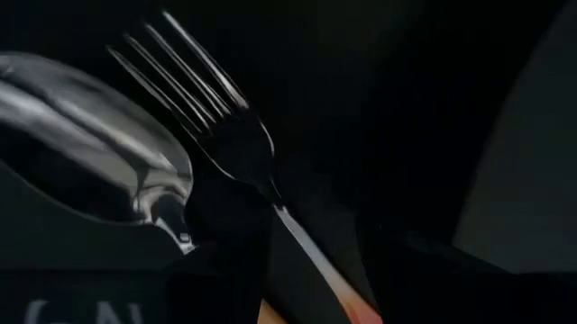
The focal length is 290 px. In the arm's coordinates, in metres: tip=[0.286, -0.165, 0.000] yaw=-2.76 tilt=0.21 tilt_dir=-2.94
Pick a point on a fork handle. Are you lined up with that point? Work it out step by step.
Fork handle: pixel (353, 306)
Going straight down, the gripper lands at: (315, 212)
Error right in the picture ≈ 0.020 m
Error up in the picture ≈ -0.052 m
Picture right, in the arm's axes = (cos(yaw), sin(yaw)) = (cos(-2.76), sin(-2.76)) = (-0.928, -0.372)
Picture up, in the arm's axes = (-sin(yaw), cos(yaw)) = (0.372, -0.928)
Move = error right × picture right + error up × picture up = 0.020 × (-0.928, -0.372) + (-0.052) × (0.372, -0.928) = (-0.038, 0.041) m
Goal = tip + move = (0.286, -0.165) + (-0.038, 0.041) = (0.248, -0.124) m
Length of the move = √((-0.038)² + 0.041²) = 0.056 m
Lined up (within 0.02 m)? 0.056 ≥ 0.02, so no
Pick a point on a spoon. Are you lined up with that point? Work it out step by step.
Spoon: pixel (88, 148)
Going straight down, the gripper lands at: (315, 212)
Error right in the picture ≈ -0.072 m
Error up in the picture ≈ 0.031 m
Picture right, in the arm's axes = (cos(yaw), sin(yaw)) = (cos(-2.76), sin(-2.76)) = (-0.928, -0.372)
Picture up, in the arm's axes = (-sin(yaw), cos(yaw)) = (0.372, -0.928)
Move = error right × picture right + error up × picture up = -0.072 × (-0.928, -0.372) + 0.031 × (0.372, -0.928) = (0.078, -0.002) m
Goal = tip + move = (0.286, -0.165) + (0.078, -0.002) = (0.364, -0.167) m
Length of the move = √(0.078² + (-0.002)²) = 0.078 m
Lined up (within 0.02 m)? 0.078 ≥ 0.02, so no
